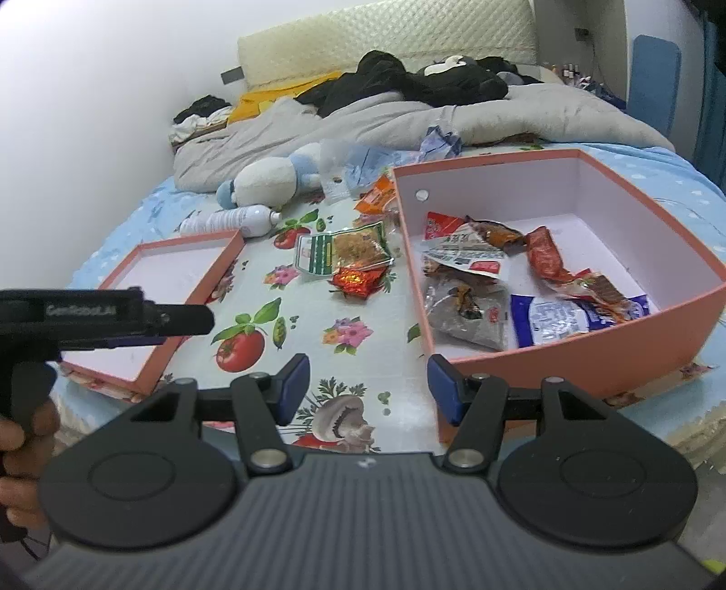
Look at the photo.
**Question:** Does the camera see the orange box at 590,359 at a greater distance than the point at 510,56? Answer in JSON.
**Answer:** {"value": false}

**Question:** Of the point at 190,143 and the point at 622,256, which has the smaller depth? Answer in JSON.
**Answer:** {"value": "point at 622,256"}

